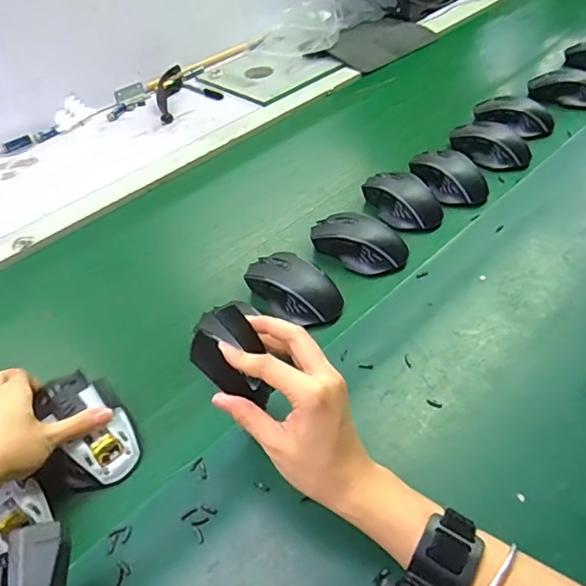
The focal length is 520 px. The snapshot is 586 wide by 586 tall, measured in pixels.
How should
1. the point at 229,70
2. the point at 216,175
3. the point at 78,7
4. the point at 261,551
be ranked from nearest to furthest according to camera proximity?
1. the point at 261,551
2. the point at 216,175
3. the point at 78,7
4. the point at 229,70

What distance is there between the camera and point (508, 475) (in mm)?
413

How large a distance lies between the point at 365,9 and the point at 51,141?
27.57 inches

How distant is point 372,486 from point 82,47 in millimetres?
866

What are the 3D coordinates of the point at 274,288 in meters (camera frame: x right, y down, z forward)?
(-0.019, -0.004, 0.548)

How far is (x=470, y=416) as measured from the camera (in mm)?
449

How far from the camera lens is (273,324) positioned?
0.39 m

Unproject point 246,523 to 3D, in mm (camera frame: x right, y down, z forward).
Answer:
(-36, 177, 400)

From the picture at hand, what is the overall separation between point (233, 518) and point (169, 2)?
90.1cm

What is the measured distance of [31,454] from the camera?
0.38 meters

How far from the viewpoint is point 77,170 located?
0.80 metres

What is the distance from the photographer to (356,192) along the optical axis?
0.71 metres

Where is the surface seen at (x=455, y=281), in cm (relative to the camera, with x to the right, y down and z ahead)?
(17.6, -1.3, 56.4)

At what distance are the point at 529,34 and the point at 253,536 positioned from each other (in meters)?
1.52

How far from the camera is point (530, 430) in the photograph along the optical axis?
441 millimetres

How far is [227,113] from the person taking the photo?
889 mm

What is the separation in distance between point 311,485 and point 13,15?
0.84 meters

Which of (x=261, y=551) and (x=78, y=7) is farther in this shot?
(x=78, y=7)

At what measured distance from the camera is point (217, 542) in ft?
1.29

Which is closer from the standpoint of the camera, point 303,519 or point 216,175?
point 303,519

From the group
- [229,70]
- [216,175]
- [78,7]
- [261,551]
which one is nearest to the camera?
[261,551]

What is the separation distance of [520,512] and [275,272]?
312 mm
